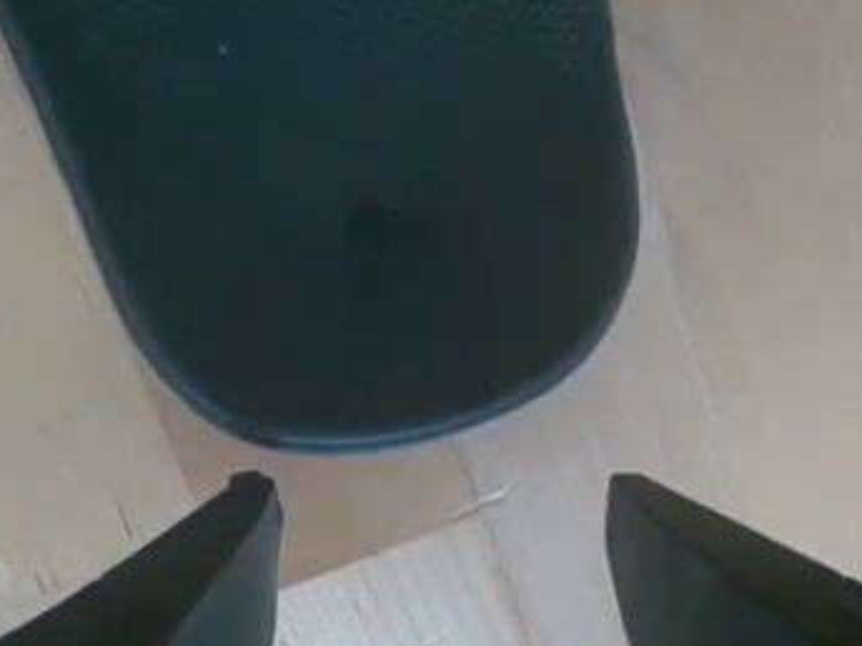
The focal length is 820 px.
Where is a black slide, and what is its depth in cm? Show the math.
Position in the image: (332, 103)
Endpoints: (76, 196), (635, 196)
Size in pixels = 635 - 76 = 559 px
Real size: about 8.9 cm
Depth = focal length * real size / size in pixels = 820 * 8.9 / 559 = 13.1 cm
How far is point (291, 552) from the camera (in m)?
0.146
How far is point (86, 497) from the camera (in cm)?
14.1
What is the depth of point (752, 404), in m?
0.148
